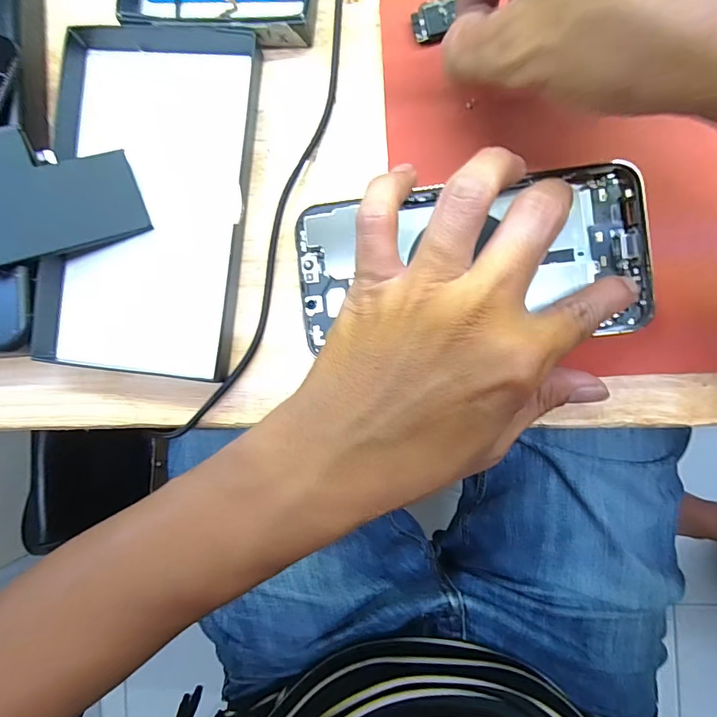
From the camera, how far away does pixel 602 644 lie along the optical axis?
0.32 metres

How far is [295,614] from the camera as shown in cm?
34.1

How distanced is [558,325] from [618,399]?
0.250 ft

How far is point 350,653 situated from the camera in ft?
1.11

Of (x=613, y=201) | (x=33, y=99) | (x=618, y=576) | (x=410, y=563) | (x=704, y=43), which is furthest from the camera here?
(x=410, y=563)

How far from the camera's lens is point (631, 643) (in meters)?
0.32

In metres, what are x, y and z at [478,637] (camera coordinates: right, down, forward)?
(0.100, 0.231, 0.351)

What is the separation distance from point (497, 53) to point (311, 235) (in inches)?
4.09

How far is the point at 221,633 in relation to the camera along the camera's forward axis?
35.7 centimetres

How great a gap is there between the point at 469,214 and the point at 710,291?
0.425 ft

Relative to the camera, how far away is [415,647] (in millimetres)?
339

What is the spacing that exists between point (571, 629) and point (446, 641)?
98 mm

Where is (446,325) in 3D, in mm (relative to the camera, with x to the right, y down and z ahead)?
(29, -11, 142)

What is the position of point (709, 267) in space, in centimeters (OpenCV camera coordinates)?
(15.6, -4.0, 18.8)

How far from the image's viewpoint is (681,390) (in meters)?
0.20

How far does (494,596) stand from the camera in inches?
13.89

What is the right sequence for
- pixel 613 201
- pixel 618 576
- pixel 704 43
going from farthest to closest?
pixel 618 576, pixel 613 201, pixel 704 43

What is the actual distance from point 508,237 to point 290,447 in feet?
0.34

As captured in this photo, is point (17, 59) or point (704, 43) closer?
point (704, 43)

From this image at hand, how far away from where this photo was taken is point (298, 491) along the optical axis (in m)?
0.15

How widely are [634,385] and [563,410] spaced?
3.5cm

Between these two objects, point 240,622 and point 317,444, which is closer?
point 317,444

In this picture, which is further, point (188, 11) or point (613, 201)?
point (188, 11)
